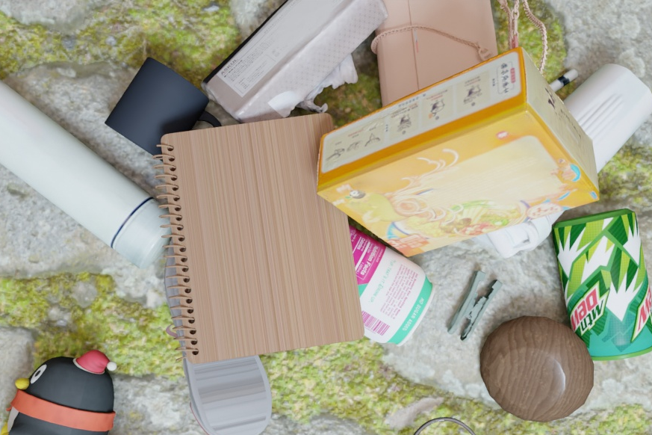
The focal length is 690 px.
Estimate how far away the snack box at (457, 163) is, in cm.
59.3
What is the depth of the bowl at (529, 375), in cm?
70.2
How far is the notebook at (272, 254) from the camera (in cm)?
62.3
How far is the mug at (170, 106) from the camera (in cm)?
68.5
